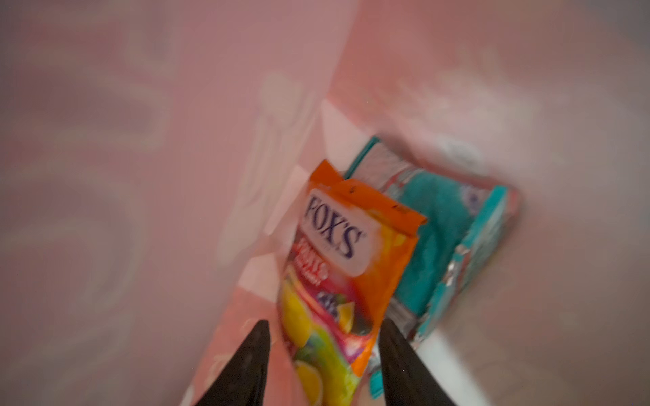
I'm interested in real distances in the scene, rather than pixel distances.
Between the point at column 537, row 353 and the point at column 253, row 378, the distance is 0.170 m.
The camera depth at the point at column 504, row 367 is 0.146 m.
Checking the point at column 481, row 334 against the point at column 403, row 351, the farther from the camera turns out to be the point at column 481, row 334.
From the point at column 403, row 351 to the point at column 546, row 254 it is 0.142 m.
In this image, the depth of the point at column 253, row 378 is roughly 0.074 m.
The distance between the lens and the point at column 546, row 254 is 0.149 m.
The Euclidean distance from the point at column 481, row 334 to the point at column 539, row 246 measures 0.068 m.
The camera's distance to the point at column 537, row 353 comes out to 0.139 m.
